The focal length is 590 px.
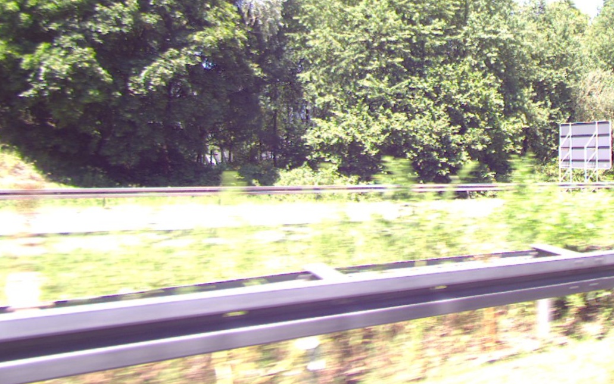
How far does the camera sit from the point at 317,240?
15.1 feet

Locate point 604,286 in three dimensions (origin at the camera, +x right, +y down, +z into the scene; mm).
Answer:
(2597, 802, 4922)

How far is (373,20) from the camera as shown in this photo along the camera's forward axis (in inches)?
1288

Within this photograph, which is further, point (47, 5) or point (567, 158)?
point (567, 158)

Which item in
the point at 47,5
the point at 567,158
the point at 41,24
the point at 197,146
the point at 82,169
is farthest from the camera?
the point at 567,158

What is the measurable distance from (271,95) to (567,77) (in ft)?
66.2

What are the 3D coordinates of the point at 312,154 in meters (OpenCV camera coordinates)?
(0.39, -2.01, 32.58)

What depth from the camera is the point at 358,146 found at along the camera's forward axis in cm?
3187

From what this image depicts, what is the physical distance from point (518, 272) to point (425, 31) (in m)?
33.7

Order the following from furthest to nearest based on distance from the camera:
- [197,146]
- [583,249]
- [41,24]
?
[197,146]
[41,24]
[583,249]

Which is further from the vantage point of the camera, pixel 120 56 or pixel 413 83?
pixel 413 83

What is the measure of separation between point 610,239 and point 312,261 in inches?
95.2

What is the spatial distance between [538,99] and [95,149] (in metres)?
26.4

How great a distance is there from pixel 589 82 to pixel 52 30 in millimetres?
35318

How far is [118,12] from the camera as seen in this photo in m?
25.4

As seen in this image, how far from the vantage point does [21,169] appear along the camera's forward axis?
86.0ft

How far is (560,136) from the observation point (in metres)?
35.1

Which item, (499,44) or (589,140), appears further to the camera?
(499,44)

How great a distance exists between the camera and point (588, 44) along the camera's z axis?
43134mm

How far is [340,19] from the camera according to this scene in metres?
34.3

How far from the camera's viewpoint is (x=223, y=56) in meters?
29.0

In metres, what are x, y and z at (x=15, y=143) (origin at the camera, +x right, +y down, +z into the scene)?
(-12.75, -2.15, 27.57)

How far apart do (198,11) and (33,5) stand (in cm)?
670
